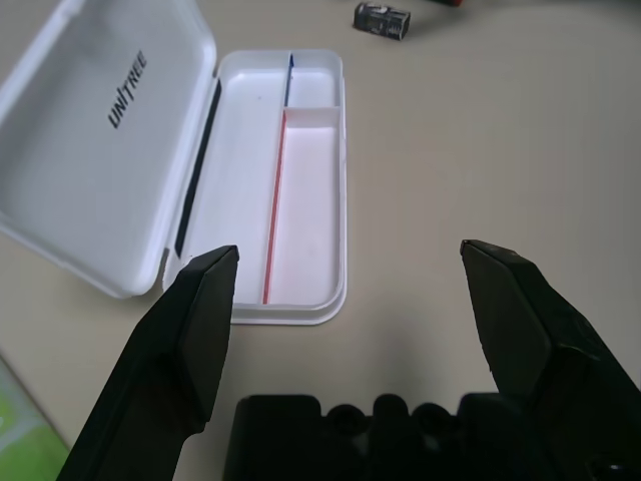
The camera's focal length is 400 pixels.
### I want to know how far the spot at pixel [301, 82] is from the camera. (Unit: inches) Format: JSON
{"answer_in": 10.8}

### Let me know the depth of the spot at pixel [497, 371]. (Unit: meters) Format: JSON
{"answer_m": 0.097}

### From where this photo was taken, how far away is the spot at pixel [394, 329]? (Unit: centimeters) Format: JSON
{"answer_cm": 18.1}

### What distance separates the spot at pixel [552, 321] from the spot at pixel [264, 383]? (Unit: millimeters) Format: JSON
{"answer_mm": 124}

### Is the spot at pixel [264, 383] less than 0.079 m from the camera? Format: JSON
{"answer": false}

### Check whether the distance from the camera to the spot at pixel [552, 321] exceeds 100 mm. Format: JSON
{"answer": false}

